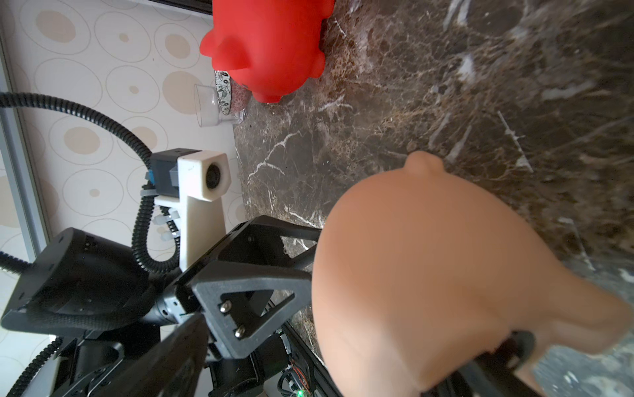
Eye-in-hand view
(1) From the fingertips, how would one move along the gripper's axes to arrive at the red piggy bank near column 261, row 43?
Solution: Roughly 5.0 centimeters left, 11.3 centimeters up and 16.5 centimeters forward.
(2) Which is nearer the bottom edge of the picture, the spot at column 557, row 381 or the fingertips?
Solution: The spot at column 557, row 381 is nearer the bottom of the picture than the fingertips.
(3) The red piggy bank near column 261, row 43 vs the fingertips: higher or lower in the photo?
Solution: The red piggy bank near column 261, row 43 is higher in the photo.
